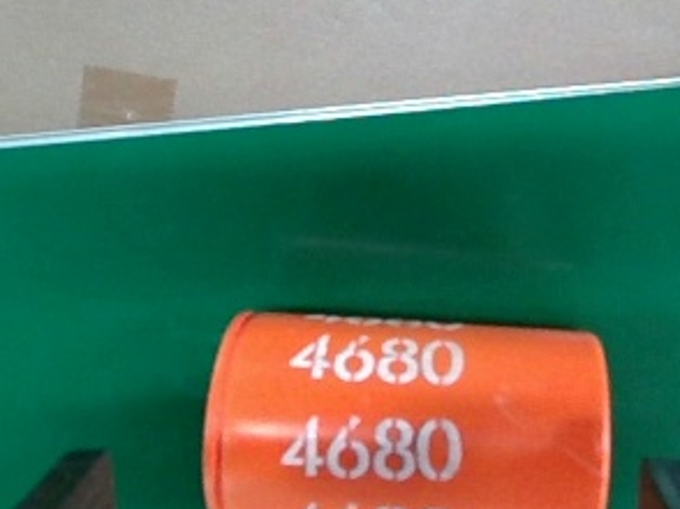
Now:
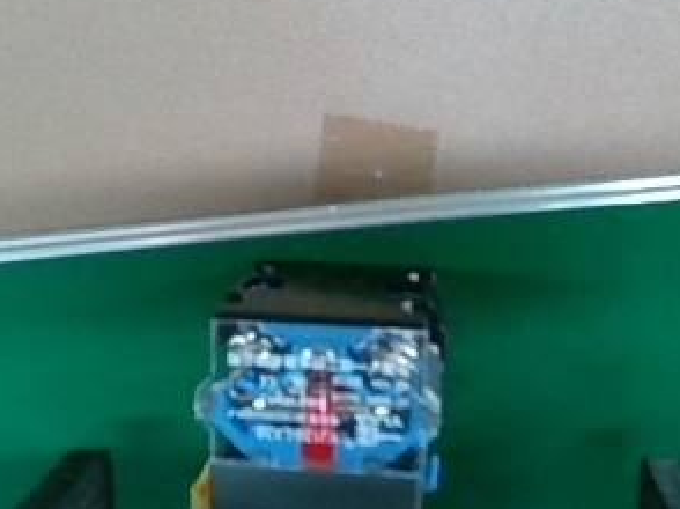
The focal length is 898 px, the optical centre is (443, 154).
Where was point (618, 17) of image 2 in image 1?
out of view
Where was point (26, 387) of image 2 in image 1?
out of view
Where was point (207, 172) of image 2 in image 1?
out of view
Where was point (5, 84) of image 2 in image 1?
out of view
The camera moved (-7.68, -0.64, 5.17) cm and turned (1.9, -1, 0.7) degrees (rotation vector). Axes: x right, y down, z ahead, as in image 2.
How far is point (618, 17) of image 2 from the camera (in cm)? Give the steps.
Same point in image 1: out of view, so can't triangulate
Depth ≈ 22.2 cm
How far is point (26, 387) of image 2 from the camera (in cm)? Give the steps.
Same point in image 1: out of view, so can't triangulate
Depth ≈ 16.4 cm
